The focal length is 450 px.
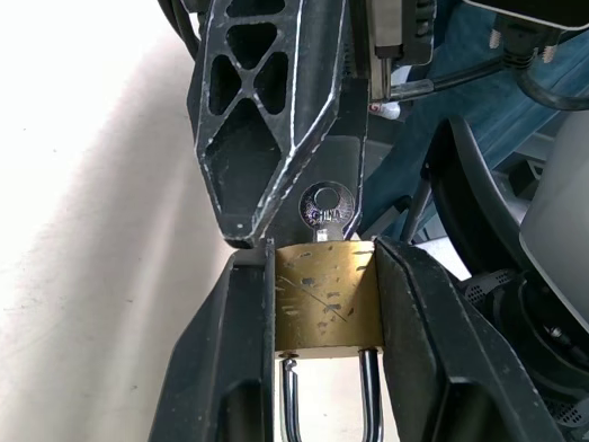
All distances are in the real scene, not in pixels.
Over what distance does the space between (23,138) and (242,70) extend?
0.204 m

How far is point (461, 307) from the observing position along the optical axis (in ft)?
0.233

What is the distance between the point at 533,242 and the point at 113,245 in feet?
0.775

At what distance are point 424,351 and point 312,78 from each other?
0.048m

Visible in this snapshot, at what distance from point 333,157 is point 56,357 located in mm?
142

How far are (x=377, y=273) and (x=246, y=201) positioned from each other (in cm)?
3.2

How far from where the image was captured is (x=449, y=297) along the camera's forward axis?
7.3 centimetres

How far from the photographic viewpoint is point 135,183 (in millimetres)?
241

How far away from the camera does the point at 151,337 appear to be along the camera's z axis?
0.191 m

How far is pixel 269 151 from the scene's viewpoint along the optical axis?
81mm

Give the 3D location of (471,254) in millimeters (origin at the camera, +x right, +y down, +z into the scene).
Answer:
(157, 30, 398)

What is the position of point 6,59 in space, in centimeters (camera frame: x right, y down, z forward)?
(-17.1, -9.6, 25.6)

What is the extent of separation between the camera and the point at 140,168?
24.8 centimetres

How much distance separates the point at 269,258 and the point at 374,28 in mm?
72

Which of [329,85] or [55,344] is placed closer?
[329,85]

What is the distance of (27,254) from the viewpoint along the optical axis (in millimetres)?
193

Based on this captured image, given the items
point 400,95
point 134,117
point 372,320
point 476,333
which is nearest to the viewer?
point 476,333

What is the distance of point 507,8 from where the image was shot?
12.7 centimetres

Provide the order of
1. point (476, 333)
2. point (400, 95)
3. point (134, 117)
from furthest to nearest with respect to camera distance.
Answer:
point (134, 117), point (400, 95), point (476, 333)

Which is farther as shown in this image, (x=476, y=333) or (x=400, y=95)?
(x=400, y=95)

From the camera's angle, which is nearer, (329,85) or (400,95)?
(329,85)

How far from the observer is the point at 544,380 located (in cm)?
29.1

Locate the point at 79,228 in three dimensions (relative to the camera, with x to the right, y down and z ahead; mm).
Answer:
(-104, 4, 211)
